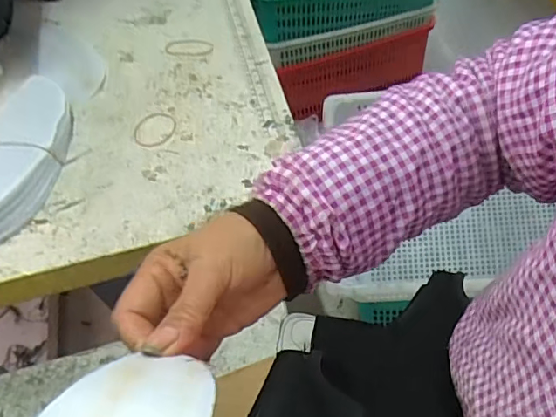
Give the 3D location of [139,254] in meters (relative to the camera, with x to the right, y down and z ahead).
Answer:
(-0.128, 0.048, 0.531)

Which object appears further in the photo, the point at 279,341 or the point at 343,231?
the point at 279,341

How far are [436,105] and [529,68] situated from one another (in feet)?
0.222

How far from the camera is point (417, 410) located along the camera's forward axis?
1.367 feet

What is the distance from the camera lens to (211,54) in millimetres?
724

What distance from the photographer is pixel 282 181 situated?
32.0cm

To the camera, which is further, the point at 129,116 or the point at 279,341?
the point at 129,116

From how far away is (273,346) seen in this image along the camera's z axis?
19.74 inches

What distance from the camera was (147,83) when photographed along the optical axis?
706 mm

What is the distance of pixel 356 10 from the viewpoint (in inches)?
59.08

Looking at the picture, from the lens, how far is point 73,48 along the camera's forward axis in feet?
2.472

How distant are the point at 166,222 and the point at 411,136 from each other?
0.286 m

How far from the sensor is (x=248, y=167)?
0.573 metres

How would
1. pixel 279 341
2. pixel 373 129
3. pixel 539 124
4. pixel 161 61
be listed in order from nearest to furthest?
pixel 539 124 → pixel 373 129 → pixel 279 341 → pixel 161 61

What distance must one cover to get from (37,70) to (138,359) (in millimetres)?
567

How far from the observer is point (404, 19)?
1573 millimetres

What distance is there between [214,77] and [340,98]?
0.389 metres

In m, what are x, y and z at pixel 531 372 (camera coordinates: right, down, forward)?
(0.143, 0.092, 0.255)

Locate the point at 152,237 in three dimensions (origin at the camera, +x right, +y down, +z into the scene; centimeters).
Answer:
(-11.5, 3.2, 52.7)

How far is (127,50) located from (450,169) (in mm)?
534

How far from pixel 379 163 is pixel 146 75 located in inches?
18.24

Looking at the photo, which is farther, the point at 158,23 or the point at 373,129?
the point at 158,23

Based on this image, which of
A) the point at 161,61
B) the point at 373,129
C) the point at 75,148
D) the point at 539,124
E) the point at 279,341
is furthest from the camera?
the point at 161,61
